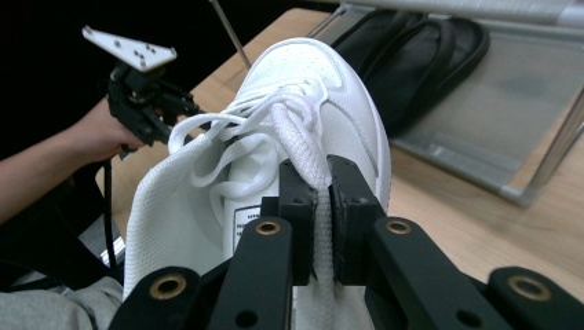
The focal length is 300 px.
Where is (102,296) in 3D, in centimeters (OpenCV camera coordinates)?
(-24.8, 17.4, 39.1)

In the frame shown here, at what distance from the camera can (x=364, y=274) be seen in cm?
8.0

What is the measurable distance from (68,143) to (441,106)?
1.650 feet

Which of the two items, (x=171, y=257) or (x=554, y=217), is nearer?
(x=171, y=257)

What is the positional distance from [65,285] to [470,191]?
616 mm

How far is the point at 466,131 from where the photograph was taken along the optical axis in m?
0.37

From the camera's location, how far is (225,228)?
147 mm

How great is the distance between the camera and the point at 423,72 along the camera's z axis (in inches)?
16.33

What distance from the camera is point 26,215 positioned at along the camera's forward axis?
0.42 meters

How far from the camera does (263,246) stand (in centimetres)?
6.4

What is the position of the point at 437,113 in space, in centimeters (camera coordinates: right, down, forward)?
(19.4, -6.8, 39.6)

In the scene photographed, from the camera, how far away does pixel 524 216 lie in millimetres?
292

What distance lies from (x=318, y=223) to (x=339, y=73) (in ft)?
0.33

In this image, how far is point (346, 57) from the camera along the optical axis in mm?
484

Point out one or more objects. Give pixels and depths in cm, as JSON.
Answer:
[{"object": "white sneaker", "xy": [303, 124], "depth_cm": 10.8}]

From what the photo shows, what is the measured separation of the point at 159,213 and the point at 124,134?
328mm

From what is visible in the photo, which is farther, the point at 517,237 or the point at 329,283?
the point at 517,237

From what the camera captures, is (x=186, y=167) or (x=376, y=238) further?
(x=186, y=167)
